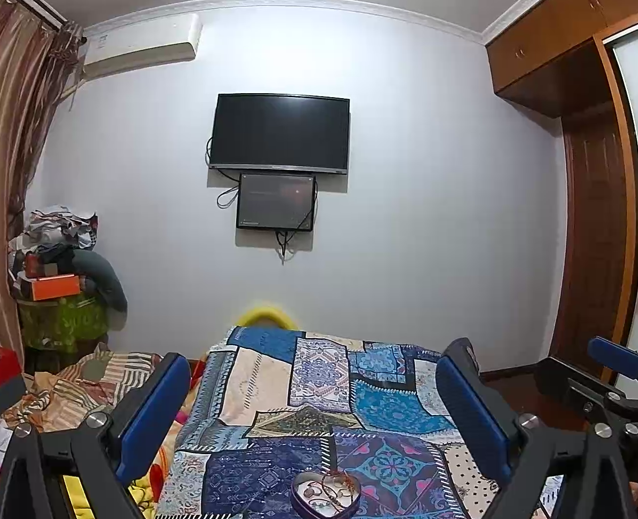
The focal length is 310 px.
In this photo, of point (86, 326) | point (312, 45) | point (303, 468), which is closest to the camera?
point (303, 468)

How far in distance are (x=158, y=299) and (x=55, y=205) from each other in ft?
3.221

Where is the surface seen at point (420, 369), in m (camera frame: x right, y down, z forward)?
(0.340, 0.362, 0.924)

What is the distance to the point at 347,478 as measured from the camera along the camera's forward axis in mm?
368

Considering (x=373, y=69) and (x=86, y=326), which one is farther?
(x=373, y=69)

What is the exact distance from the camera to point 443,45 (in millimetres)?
1602

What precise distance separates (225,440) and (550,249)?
2358mm

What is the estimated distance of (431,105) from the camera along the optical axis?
1.631 metres

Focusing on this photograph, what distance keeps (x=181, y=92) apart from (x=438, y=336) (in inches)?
85.81

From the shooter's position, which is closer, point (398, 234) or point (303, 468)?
point (303, 468)

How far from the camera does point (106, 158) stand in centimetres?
147.7

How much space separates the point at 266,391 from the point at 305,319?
0.939 metres

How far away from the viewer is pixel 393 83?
159.9 cm

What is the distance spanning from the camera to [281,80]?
154.2 cm

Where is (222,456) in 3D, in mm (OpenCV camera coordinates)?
(-164, 336, 422)

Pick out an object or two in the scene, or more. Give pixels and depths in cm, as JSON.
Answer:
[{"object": "purple heart-shaped tin", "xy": [325, 500], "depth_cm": 32.6}, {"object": "patchwork bedspread", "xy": [312, 397], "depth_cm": 75.1}, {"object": "TV", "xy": [280, 135], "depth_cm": 150.5}]

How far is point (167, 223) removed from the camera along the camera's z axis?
1556mm

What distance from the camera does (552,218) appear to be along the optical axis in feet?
5.833
